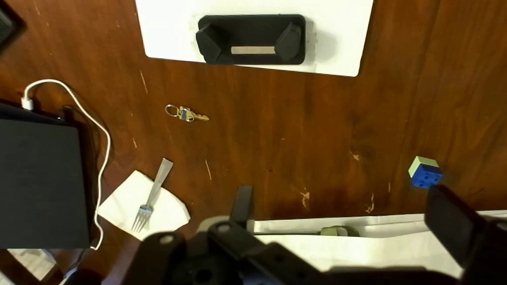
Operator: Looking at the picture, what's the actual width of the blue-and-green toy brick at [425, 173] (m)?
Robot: 0.052 metres
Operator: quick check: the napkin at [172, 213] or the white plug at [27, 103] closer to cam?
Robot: The white plug
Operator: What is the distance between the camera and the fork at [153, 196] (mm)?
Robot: 625 millimetres
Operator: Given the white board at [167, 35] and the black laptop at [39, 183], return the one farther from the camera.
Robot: The black laptop
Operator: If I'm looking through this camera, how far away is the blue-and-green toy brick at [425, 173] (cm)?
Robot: 48.9 centimetres
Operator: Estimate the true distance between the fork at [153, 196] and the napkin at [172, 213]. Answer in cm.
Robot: 5.2 centimetres
